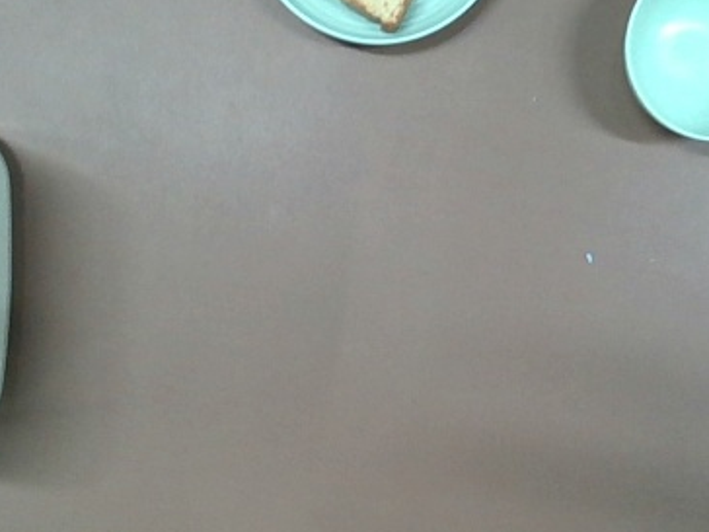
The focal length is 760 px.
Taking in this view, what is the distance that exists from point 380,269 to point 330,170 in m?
0.09

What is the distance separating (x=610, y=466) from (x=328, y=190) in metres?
0.33

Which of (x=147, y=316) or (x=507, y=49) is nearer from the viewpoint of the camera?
(x=507, y=49)

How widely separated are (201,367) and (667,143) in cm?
41.7

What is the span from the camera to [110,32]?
619mm

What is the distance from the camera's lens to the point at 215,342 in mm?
629

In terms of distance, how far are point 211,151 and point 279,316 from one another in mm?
144

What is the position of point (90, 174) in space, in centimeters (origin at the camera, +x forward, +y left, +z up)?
(62.9, 21.4, 7.4)

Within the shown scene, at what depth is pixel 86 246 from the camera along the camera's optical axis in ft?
2.08

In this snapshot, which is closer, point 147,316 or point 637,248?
point 637,248

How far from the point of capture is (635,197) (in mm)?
592

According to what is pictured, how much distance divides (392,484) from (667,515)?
23.1 cm

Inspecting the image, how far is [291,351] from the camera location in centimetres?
62.4

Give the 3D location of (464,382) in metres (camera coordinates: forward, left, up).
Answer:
(0.614, -0.091, -0.096)

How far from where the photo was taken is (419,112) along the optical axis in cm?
60.3

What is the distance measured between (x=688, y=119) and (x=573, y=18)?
0.388ft

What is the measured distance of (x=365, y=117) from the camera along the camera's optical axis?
607mm

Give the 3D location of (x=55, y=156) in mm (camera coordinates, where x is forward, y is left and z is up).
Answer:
(630, 242, 88)

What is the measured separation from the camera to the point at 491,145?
59.9cm

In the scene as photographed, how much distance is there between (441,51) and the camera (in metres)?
0.60
